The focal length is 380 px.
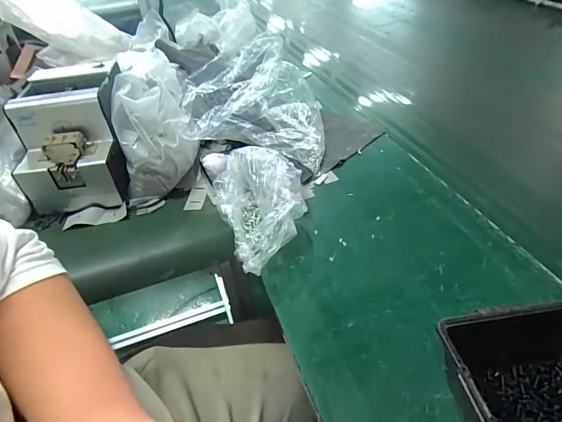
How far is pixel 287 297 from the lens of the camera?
41.3cm

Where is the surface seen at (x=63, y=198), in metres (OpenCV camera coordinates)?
(-0.301, -0.018, 0.501)

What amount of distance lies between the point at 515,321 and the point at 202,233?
0.345m

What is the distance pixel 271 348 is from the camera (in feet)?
1.763

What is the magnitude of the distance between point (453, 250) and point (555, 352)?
5.32 inches

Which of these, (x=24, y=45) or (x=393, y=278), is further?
(x=24, y=45)

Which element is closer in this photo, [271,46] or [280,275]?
[280,275]

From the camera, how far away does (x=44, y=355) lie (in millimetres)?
269

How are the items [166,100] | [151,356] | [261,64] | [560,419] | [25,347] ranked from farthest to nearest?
1. [261,64]
2. [166,100]
3. [151,356]
4. [560,419]
5. [25,347]

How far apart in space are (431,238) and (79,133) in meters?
0.468

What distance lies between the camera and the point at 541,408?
31.1 cm

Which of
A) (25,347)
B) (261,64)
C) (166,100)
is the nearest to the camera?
(25,347)

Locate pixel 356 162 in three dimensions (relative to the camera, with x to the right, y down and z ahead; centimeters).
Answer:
(11.5, -7.6, 58.8)

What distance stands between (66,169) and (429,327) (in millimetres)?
470

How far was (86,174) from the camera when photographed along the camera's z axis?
1.577ft

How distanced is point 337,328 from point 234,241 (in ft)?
0.523

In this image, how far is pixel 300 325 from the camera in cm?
38.4

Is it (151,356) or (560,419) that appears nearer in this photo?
(560,419)

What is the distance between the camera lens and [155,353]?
478 millimetres

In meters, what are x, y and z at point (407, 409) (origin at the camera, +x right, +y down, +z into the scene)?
(0.104, 0.165, 0.324)

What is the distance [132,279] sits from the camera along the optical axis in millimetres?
451

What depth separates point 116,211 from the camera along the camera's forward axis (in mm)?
519

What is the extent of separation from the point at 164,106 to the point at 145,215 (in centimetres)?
15.7
